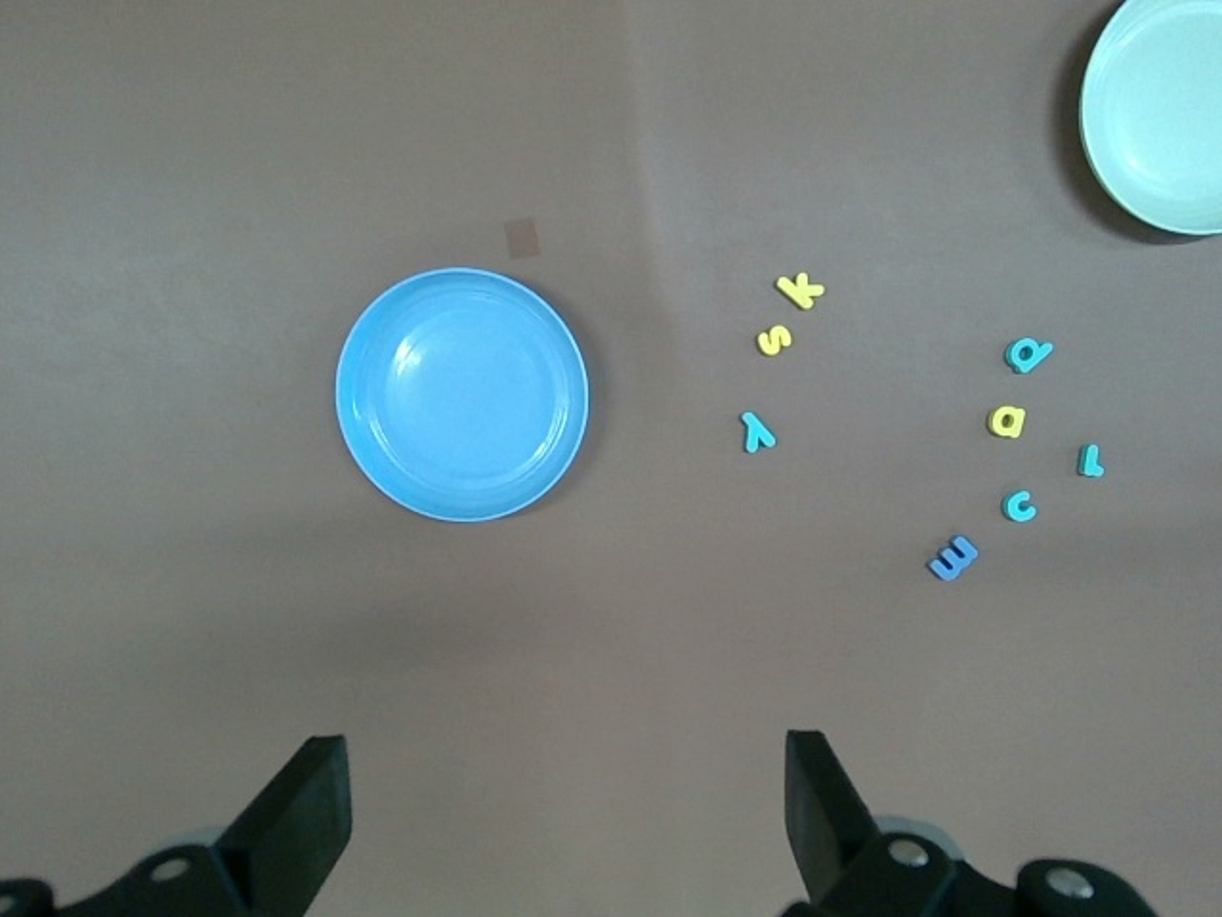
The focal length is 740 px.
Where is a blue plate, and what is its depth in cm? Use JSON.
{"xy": [463, 394], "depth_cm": 59.5}
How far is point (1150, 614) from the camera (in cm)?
62.7
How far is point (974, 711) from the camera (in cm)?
64.0
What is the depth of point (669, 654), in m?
0.632
